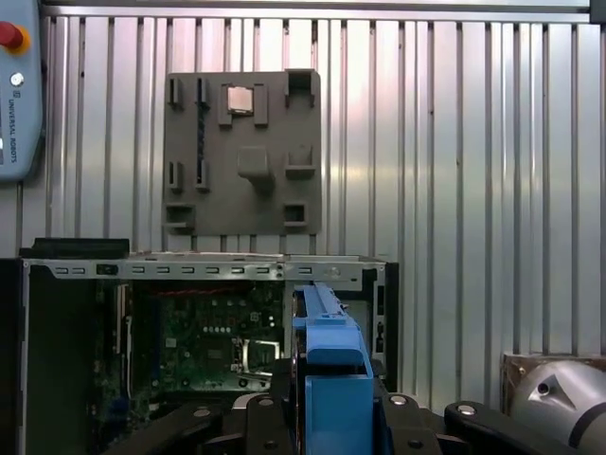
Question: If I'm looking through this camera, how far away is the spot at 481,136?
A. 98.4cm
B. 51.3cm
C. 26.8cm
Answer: B. 51.3cm

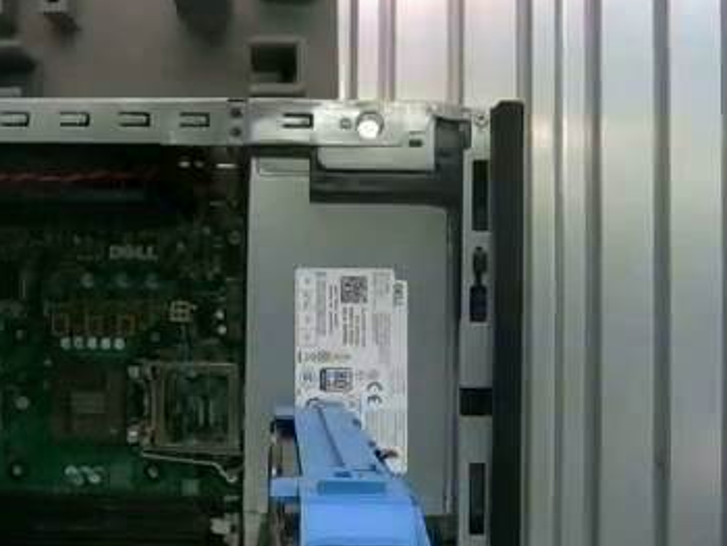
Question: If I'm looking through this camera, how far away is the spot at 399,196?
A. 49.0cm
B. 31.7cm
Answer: B. 31.7cm

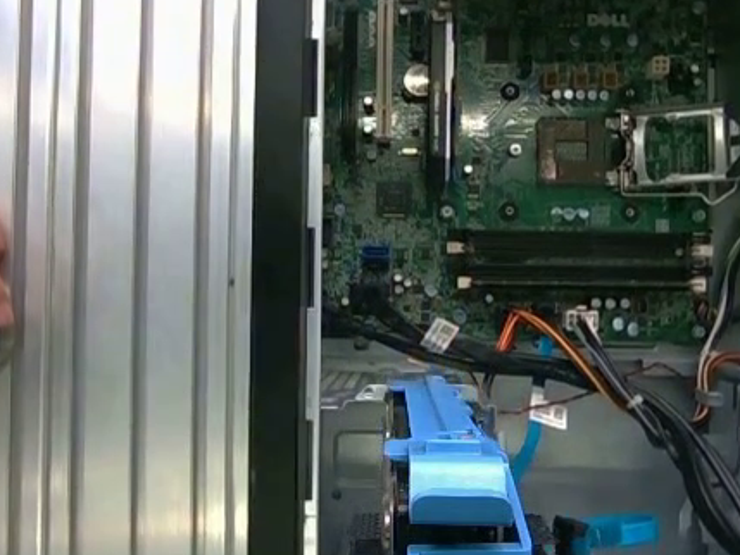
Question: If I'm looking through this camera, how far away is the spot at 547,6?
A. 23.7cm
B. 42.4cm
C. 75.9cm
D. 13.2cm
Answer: B. 42.4cm

